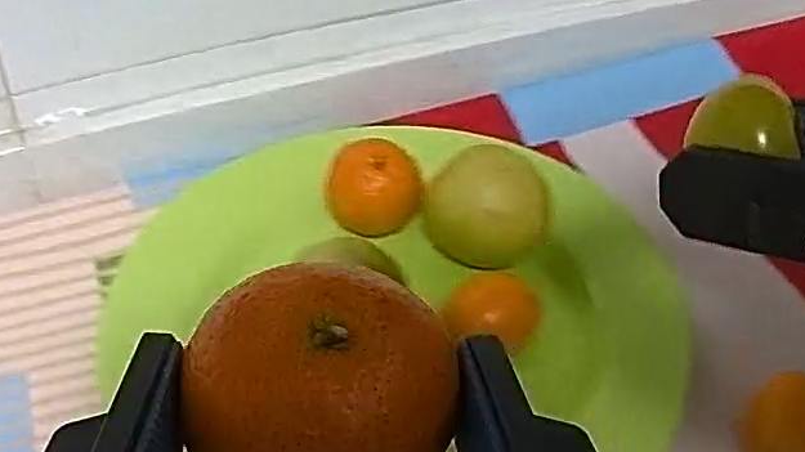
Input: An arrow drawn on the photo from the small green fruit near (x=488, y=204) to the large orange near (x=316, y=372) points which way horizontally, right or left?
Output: Left.
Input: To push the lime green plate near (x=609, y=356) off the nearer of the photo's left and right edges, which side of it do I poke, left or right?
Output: Left.
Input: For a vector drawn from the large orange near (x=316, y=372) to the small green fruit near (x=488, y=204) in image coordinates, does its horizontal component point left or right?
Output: Right.
